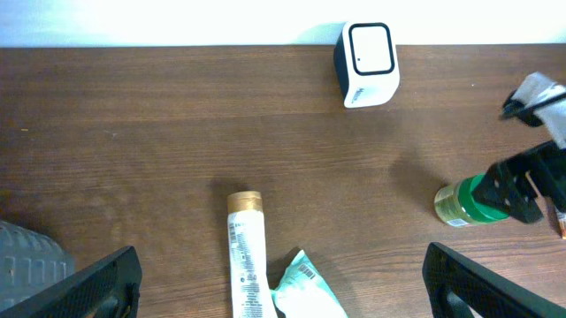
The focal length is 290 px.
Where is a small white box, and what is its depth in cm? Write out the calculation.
Pixel: (366, 64)
Edge pixels: (359, 22), (372, 105)
Span in pixels = sqrt((372 - 359)^2 + (105 - 22)^2) = 84 px
Real span ≈ 13.7 cm
Depth = focal length * real span / span in pixels = 290 * 13.7 / 84 = 47.3 cm
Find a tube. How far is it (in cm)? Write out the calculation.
Pixel: (252, 303)
Edge pixels: (230, 256), (265, 254)
Span in pixels = sqrt((265 - 230)^2 + (256 - 254)^2) = 35 px
Real span ≈ 4.6 cm
Depth = focal length * real span / span in pixels = 290 * 4.6 / 35 = 38.1 cm
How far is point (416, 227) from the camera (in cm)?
44.8
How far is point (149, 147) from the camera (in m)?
0.439
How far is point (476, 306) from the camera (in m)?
0.070
